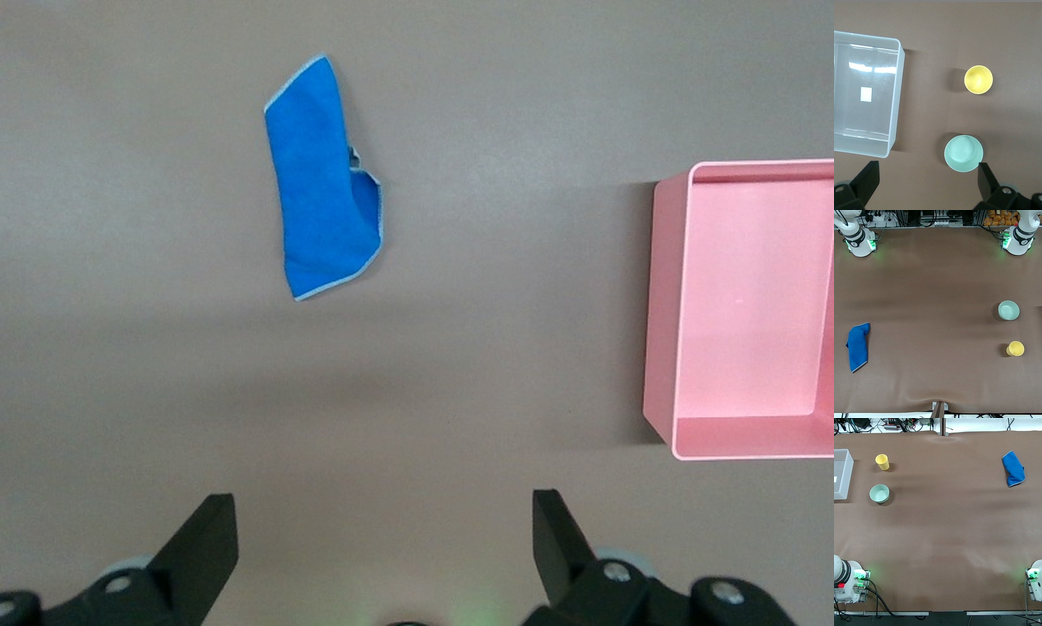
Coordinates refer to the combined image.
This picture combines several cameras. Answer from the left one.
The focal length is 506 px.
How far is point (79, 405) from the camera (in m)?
0.669
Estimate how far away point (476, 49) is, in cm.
58.4
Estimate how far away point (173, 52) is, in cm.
59.1
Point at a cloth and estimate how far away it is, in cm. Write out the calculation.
Position in the image: (321, 197)
Edges: (310, 61), (339, 282)
Apparent size = sqrt((339 - 310)**2 + (282 - 61)**2) = 223 px
True size ~ 26.2 cm
Distance = focal length * true size / apparent size = 506 * 26.2 / 223 = 59.4 cm
